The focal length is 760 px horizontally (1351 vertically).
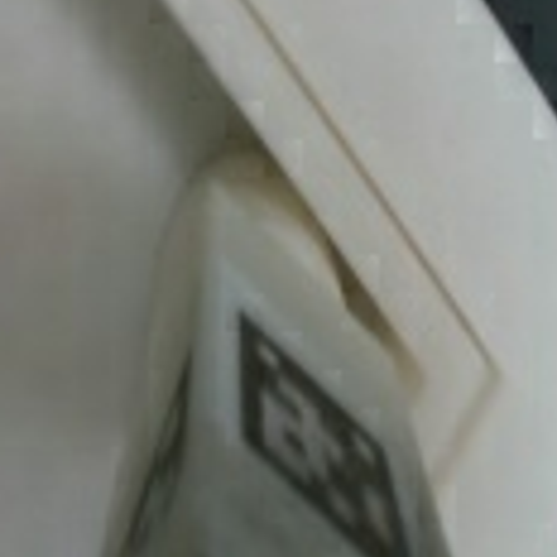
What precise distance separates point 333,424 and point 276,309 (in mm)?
12

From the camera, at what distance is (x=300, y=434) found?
7.1cm

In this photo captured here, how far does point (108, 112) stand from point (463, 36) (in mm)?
61

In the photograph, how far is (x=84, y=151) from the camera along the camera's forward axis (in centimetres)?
13.5

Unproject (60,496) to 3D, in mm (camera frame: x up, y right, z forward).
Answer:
(-24, -43, 146)

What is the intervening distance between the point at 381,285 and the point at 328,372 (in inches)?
1.28

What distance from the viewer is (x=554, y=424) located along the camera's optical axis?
12.1 cm

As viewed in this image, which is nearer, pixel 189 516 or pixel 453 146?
pixel 189 516

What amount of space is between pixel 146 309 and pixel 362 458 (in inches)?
2.85

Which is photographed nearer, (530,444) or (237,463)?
(237,463)

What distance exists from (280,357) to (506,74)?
50 millimetres

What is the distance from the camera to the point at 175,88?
134 mm

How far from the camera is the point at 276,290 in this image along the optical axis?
91 mm

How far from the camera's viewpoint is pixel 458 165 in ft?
0.372

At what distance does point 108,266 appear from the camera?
0.456 feet

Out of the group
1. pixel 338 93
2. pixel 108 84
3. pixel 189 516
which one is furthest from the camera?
pixel 108 84

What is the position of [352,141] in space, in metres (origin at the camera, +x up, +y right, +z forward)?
(0.011, 0.011, 0.112)

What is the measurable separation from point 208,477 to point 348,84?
0.176 feet

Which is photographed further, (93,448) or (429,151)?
(93,448)

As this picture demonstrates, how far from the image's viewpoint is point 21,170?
13.5 cm

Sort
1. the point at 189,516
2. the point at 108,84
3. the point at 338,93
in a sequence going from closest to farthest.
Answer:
the point at 189,516 → the point at 338,93 → the point at 108,84

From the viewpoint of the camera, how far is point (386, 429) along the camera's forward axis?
0.085 m

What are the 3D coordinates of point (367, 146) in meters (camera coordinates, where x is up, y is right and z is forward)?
(0.011, 0.013, 0.112)
